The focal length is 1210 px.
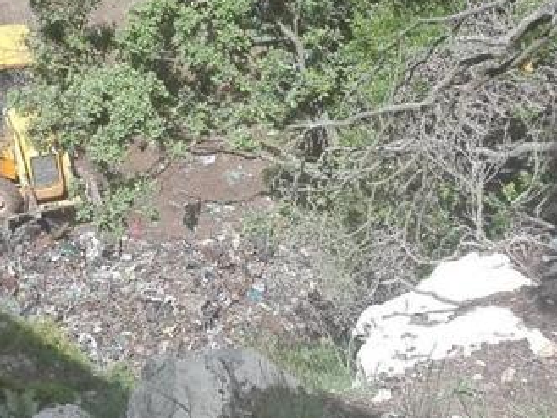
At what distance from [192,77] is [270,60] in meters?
0.78

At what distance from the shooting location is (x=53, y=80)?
1099 cm

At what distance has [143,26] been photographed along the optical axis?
1065cm

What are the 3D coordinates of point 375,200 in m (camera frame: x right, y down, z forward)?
(0.58, -0.05, 7.41)

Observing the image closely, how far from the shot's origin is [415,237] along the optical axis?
23.8 feet

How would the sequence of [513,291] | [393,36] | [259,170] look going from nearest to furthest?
[513,291] → [393,36] → [259,170]

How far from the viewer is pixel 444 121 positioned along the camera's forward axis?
6941 millimetres

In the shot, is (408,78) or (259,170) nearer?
(408,78)

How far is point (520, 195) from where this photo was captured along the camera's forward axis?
681cm

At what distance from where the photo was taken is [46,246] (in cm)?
1090

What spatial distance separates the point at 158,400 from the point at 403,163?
3.06 metres

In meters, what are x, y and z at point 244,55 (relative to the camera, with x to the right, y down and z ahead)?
(-0.31, -1.40, 10.97)

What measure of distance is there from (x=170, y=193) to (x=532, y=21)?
18.3ft

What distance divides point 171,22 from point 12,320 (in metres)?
3.26

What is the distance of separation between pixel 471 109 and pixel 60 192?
16.9ft

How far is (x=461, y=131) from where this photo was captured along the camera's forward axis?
6918 mm

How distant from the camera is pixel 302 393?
448 centimetres

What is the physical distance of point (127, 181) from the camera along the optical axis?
36.4 feet

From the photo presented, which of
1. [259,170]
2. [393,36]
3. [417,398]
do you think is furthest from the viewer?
[259,170]

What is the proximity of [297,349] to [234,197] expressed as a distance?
157 inches

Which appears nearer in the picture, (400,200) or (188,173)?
(400,200)

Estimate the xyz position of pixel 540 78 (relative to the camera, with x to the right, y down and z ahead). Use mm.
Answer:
(1487, -739, 6990)

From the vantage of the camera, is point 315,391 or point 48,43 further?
point 48,43
